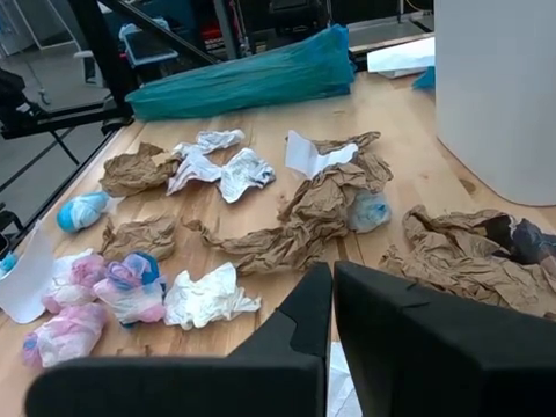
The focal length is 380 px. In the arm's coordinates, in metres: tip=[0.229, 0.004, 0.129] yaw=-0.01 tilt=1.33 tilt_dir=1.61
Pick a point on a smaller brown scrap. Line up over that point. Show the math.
Smaller brown scrap: at (147, 235)
Spot straight below the gripper: below the image
Error right in the image ~ -0.187 m
Error up in the image ~ 0.215 m
Image right, in the arm's axes = (cos(yaw), sin(yaw)) = (cos(-0.01), sin(-0.01)) = (1.000, -0.010)
Image up, in the arm's axes = (-sin(yaw), cos(yaw)) = (0.010, 1.000)
Move = error right * image right + error up * image up = -0.187 * (1.000, -0.010) + 0.215 * (0.010, 1.000) = (-0.185, 0.217) m
New position = tip + move = (0.229, 0.004) + (-0.185, 0.217) = (0.044, 0.221) m
Distance to move = sqrt((-0.185)**2 + 0.217**2) = 0.285 m
Lined up before the move (within 0.02 m)? 0.285 >= 0.02, so no
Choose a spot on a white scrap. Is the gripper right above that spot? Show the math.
White scrap: at (206, 300)
Spot straight below the gripper: below the image
Error right in the image ~ -0.103 m
Error up in the image ~ 0.115 m
Image right, in the arm's axes = (cos(yaw), sin(yaw)) = (cos(-0.01), sin(-0.01)) = (1.000, -0.010)
Image up, in the arm's axes = (-sin(yaw), cos(yaw)) = (0.010, 1.000)
Move = error right * image right + error up * image up = -0.103 * (1.000, -0.010) + 0.115 * (0.010, 1.000) = (-0.102, 0.116) m
New position = tip + move = (0.229, 0.004) + (-0.102, 0.116) = (0.127, 0.120) m
Distance to move = sqrt((-0.102)**2 + 0.116**2) = 0.154 m
Lined up (within 0.02 m)? 0.154 >= 0.02, so no
